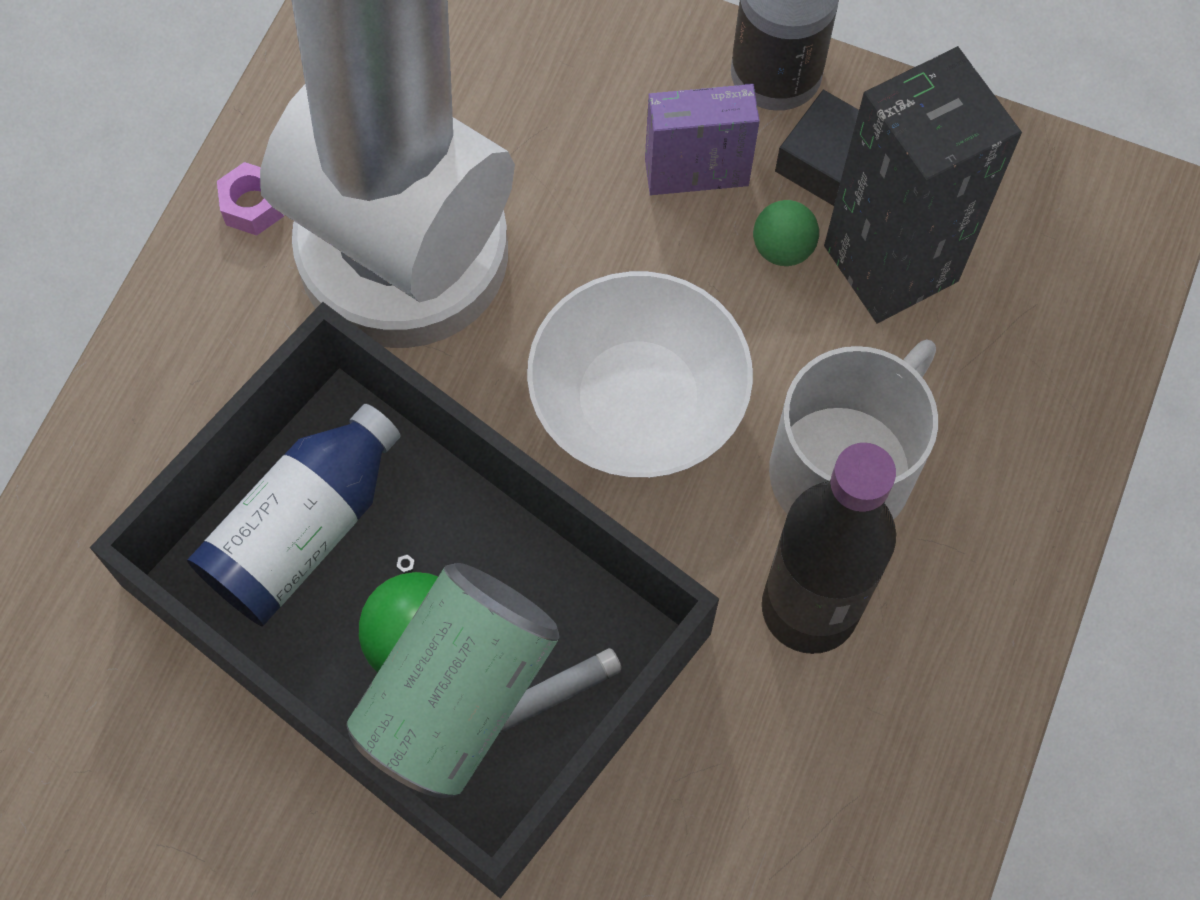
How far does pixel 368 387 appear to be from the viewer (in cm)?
112.9

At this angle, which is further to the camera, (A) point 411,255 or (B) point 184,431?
(B) point 184,431

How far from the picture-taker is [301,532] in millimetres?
1043

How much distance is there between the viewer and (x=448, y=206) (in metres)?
1.030

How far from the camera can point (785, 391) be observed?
1139 mm

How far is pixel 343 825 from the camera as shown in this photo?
103.7 centimetres

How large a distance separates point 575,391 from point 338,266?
0.557 ft

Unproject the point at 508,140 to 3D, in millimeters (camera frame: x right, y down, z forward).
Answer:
(-62, -209, 1206)

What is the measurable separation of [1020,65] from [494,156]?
1404 millimetres

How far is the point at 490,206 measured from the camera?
1090mm

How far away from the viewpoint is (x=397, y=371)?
1.061m

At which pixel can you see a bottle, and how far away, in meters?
(832, 553), 0.929 meters

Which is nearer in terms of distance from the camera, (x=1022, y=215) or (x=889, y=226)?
(x=889, y=226)

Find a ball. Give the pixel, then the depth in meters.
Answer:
[786,233], 1.136 meters

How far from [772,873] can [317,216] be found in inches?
18.39

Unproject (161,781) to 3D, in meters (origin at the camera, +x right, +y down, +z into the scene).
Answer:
(-0.257, 0.194, 1.045)

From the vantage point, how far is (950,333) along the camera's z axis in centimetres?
115.5

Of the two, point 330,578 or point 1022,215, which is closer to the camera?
point 330,578
